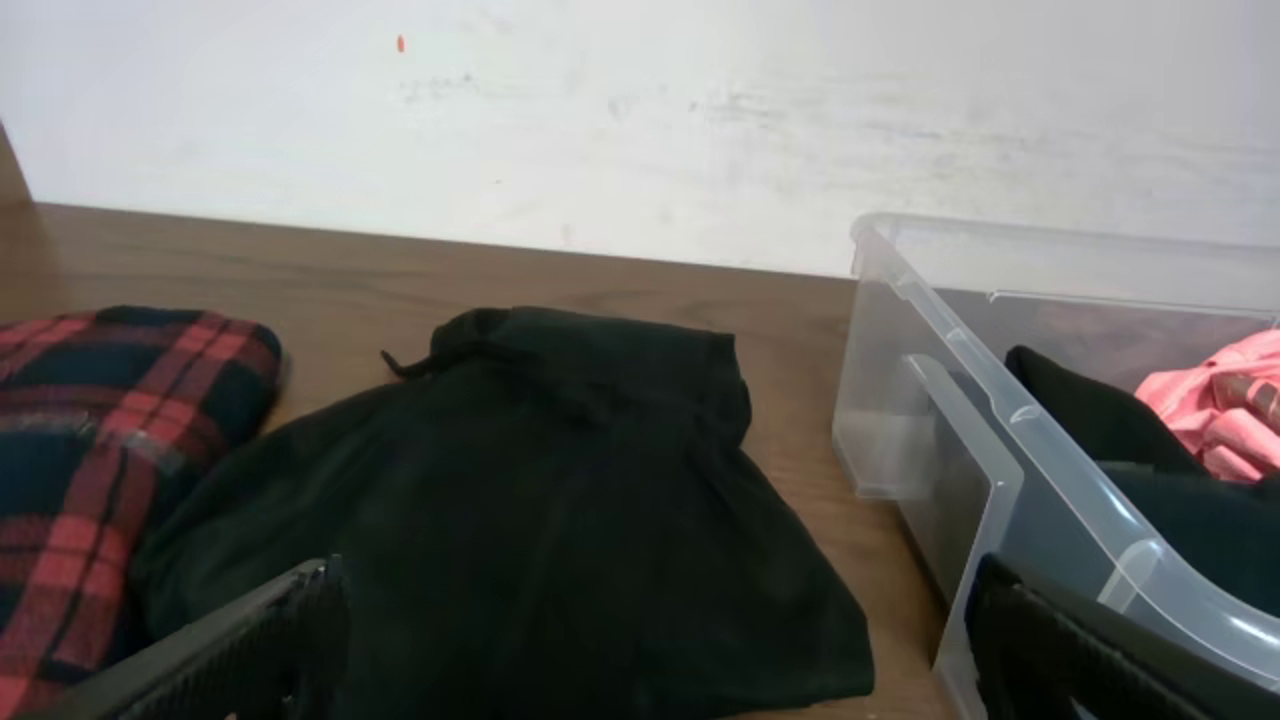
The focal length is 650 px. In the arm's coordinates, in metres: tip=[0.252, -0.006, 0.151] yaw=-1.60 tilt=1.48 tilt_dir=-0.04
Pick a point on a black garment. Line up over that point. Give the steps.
Black garment: pixel (523, 499)
Spot straight below the gripper: below the image
Gap right in the image ≈ -0.038 m
Gap up in the image ≈ 0.145 m
Image right, in the arm's axes = (cos(yaw), sin(yaw)) = (cos(-1.60), sin(-1.60)) = (-0.029, -1.000)
Image up, in the arm's axes = (-sin(yaw), cos(yaw)) = (1.000, -0.029)
Move = gap right × image right + gap up × image up = -0.038 × (-0.029, -1.000) + 0.145 × (1.000, -0.029) = (0.146, 0.034) m
Target = tip + move = (0.252, -0.006) + (0.146, 0.034) = (0.398, 0.028) m
Distance to move = √(0.146² + 0.034²) = 0.150 m
Lined up already (within 0.02 m)? 0.150 ≥ 0.02, so no
